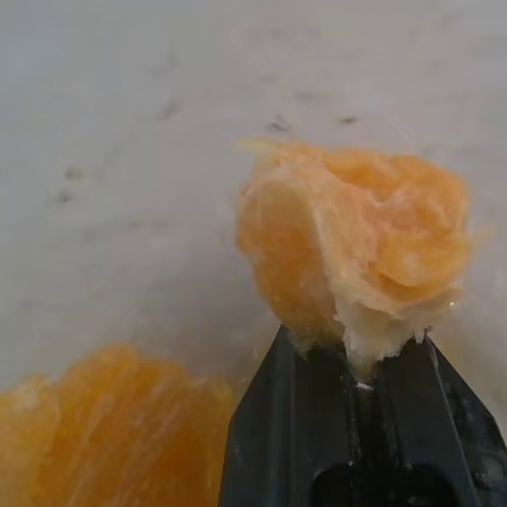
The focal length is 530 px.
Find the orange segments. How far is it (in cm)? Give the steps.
Pixel: (351, 239)
Edge pixels: (236, 244), (462, 277)
Span in pixels = √((462 - 236)² + (277 - 244)²) = 228 px
Real span ≈ 3.4 cm
Distance from the camera = focal length · real span / span in pixels = 530 · 3.4 / 228 = 7.9 cm
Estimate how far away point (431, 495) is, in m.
0.06
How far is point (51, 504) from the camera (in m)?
0.07
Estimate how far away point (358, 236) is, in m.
0.07
